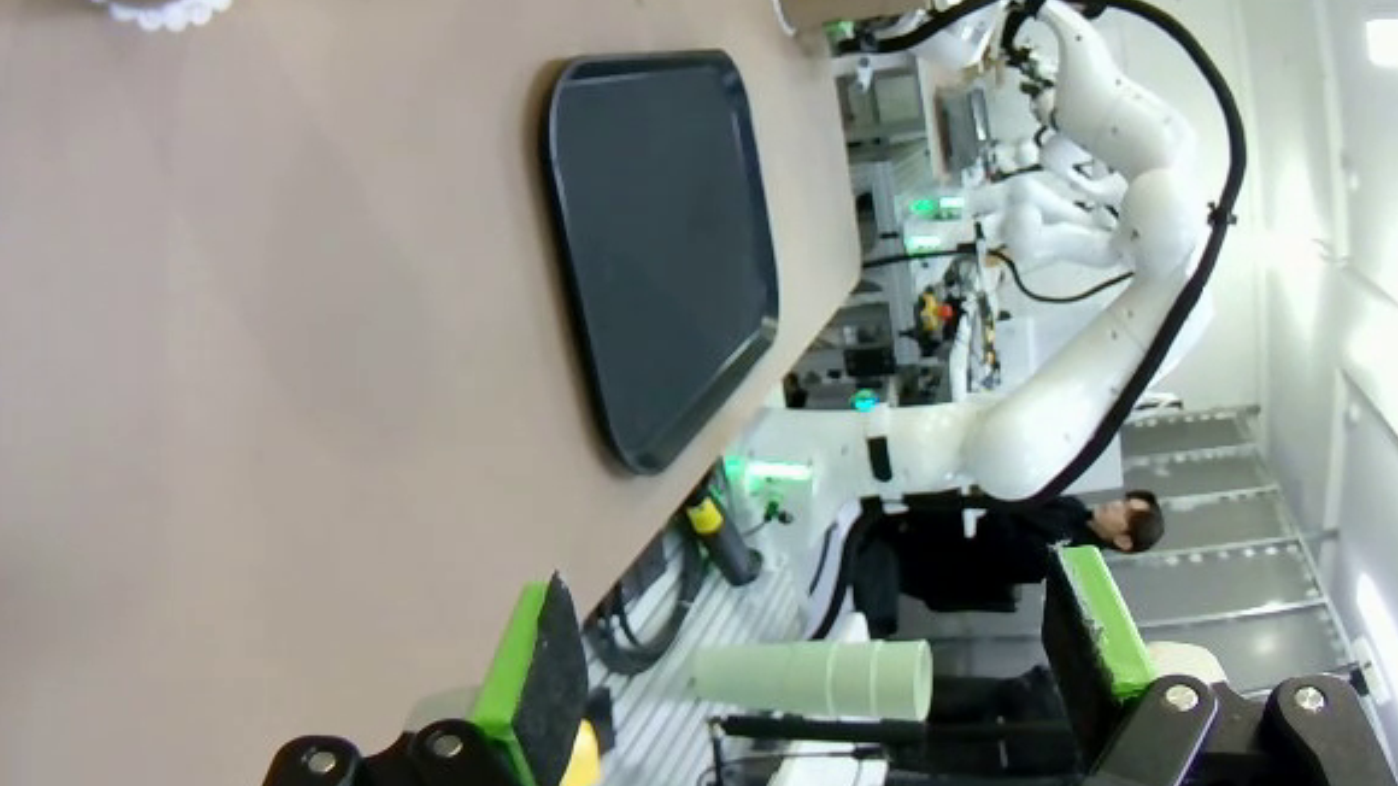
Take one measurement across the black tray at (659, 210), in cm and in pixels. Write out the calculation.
Actual size: about 26.3 cm
Edges: (632, 57), (698, 430)
Apparent size = sqrt((698 - 632)^2 + (430 - 57)^2) = 379 px
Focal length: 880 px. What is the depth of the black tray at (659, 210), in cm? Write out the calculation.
Distance from the camera = focal length * actual size / apparent size = 880 * 26.3 / 379 = 61.1 cm
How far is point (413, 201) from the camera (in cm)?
37.7
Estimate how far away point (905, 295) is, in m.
2.523
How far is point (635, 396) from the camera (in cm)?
55.2
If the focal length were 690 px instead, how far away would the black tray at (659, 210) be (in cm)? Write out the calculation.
Distance from the camera = focal length * actual size / apparent size = 690 * 26.3 / 379 = 47.9 cm
